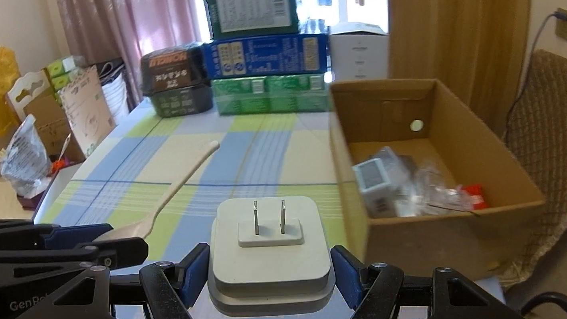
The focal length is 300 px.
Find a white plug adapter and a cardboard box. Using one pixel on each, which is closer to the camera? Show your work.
White plug adapter: at (270, 260), depth ~ 11.7 cm
Cardboard box: at (359, 48), depth ~ 57.4 cm
Compare the depths: 11.7 < 57.4
Answer: white plug adapter
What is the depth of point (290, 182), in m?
0.493
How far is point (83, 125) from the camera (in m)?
1.205
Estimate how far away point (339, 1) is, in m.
1.625
